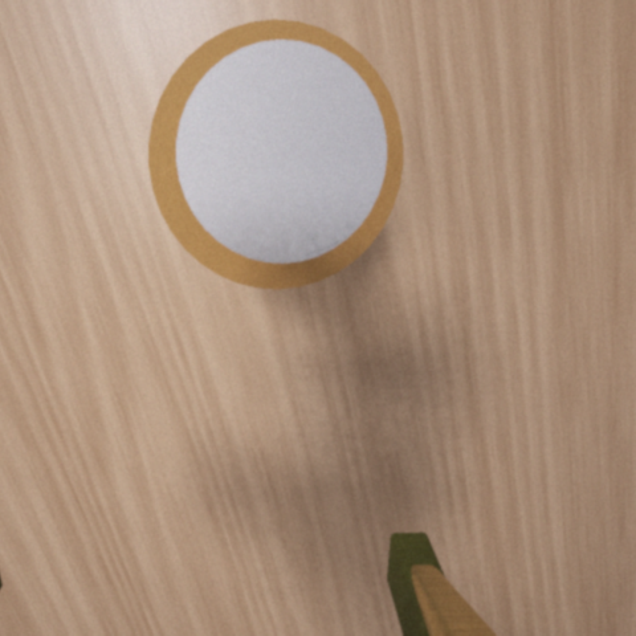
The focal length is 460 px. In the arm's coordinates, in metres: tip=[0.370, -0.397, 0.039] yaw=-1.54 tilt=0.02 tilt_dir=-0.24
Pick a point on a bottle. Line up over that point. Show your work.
Bottle: pixel (276, 154)
Where the gripper would land: (236, 332)
Gap right in the picture ≈ 0.015 m
Gap up in the picture ≈ 0.067 m
Picture right, in the arm's axes = (cos(yaw), sin(yaw)) = (cos(-1.54), sin(-1.54)) = (0.031, -1.000)
Picture up, in the arm's axes = (-sin(yaw), cos(yaw)) = (1.000, 0.031)
Move = gap right · picture right + gap up · picture up = 0.015 · (0.031, -1.000) + 0.067 · (1.000, 0.031) = (0.067, -0.013) m
New position = tip + move = (0.370, -0.397) + (0.067, -0.013) = (0.437, -0.410) m
Length of the move = √(0.067² + (-0.013)²) = 0.068 m
Lined up to begin with (within 0.02 m)? 0.068 ≥ 0.02, so no
